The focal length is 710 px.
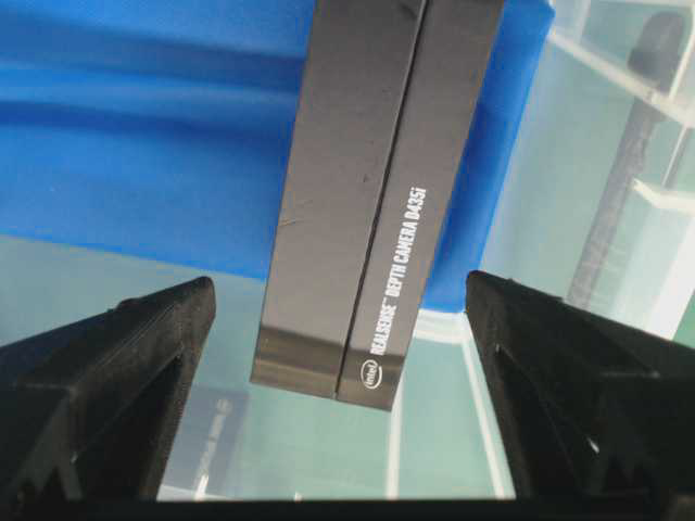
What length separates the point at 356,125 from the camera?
0.208 meters

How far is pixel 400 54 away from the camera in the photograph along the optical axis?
0.199 m

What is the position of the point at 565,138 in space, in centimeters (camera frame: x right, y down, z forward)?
(8.2, -4.9, 26.0)

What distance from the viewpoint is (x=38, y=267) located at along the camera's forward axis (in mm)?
329

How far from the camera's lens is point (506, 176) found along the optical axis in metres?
0.311

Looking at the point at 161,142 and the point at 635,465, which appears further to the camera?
the point at 161,142

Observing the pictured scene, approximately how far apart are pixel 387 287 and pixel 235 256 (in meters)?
0.108

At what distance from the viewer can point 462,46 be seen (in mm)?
197

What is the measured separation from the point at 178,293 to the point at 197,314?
13 mm

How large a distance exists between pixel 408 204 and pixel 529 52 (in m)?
0.106

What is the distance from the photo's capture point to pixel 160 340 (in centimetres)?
12.8

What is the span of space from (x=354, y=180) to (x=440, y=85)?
0.124 ft

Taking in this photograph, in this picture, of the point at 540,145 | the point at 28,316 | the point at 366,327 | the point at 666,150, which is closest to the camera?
the point at 666,150

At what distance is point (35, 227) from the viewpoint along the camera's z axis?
12.40 inches

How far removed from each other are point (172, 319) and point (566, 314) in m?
0.071

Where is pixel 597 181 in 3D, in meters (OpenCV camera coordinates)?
(0.084, -0.029, 0.234)

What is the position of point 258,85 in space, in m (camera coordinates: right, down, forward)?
(-0.034, -0.074, 0.282)

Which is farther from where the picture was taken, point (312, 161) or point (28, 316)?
point (28, 316)

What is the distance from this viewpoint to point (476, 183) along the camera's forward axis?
306 millimetres

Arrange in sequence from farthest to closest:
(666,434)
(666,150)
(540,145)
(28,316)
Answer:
(28,316), (540,145), (666,150), (666,434)

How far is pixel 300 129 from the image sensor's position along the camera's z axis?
0.210 metres
